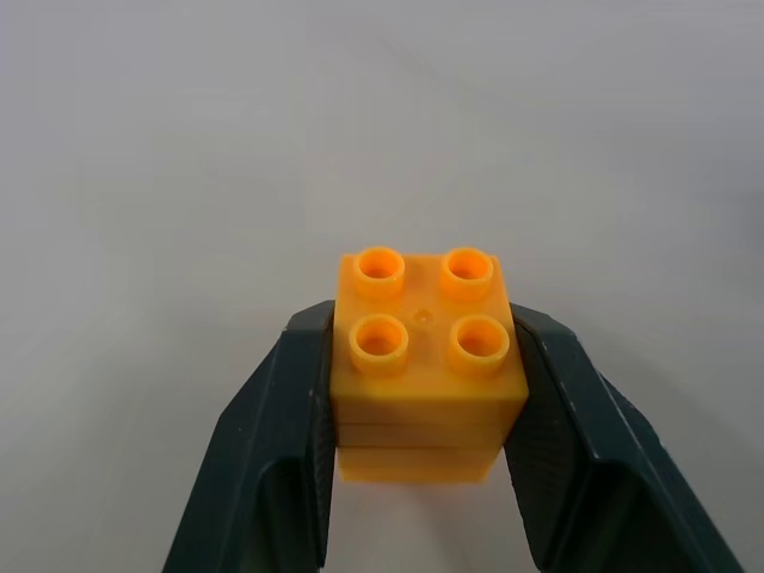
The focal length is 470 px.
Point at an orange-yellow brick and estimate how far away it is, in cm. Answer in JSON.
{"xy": [429, 359], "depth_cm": 7.7}
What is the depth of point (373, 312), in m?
0.084
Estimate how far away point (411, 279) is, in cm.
8.9
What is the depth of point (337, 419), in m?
0.078
